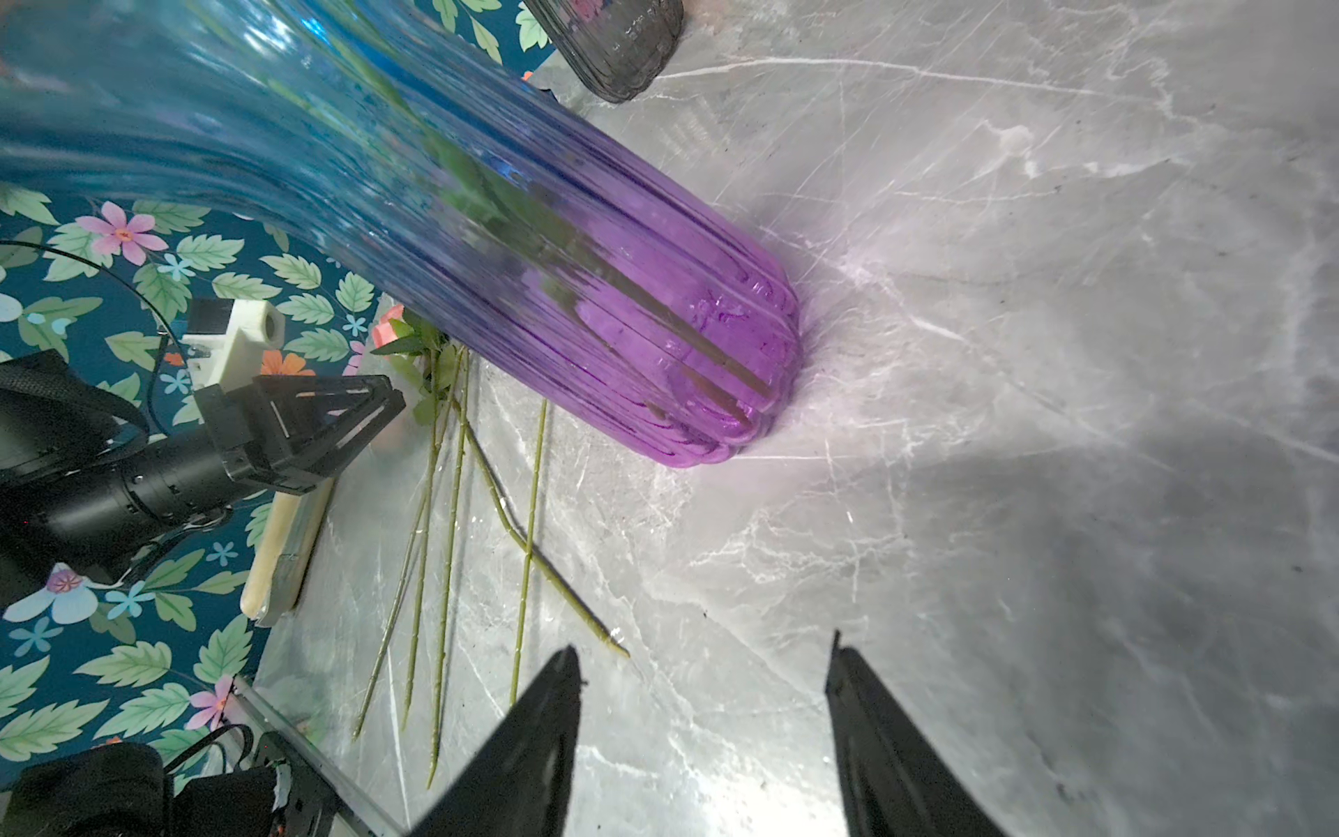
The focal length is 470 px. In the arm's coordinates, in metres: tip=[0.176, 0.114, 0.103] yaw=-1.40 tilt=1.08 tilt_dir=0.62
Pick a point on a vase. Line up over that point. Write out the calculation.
Vase: at (328, 120)
Going straight down, the gripper lands at: (873, 660)
Error right in the picture ≈ -0.061 m
Error up in the picture ≈ 0.124 m
Picture right, in the arm's axes = (cos(yaw), sin(yaw)) = (cos(-1.40), sin(-1.40)) = (0.170, -0.985)
Picture up, in the arm's axes = (-sin(yaw), cos(yaw)) = (0.985, 0.170)
Move = error right × picture right + error up × picture up = -0.061 × (0.170, -0.985) + 0.124 × (0.985, 0.170) = (0.112, 0.081) m
Target = tip + move = (0.176, 0.114) + (0.112, 0.081) = (0.288, 0.195) m
Distance to move = √(0.112² + 0.081²) = 0.138 m
Lined up before the move (within 0.02 m)? 0.138 ≥ 0.02, so no
